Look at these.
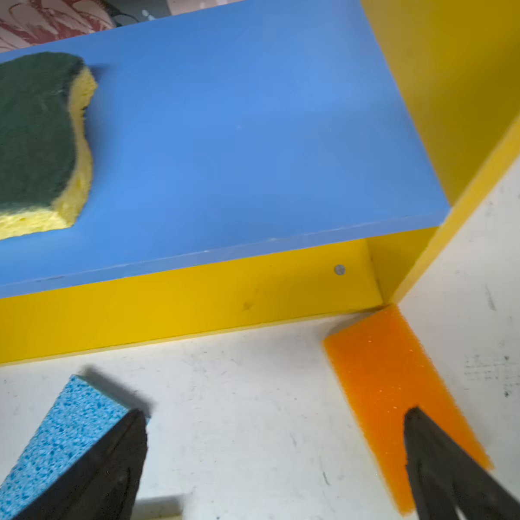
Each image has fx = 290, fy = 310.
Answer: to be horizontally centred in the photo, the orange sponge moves left.
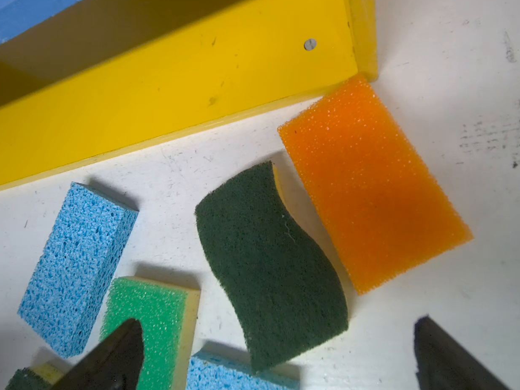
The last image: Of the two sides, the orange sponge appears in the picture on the right.
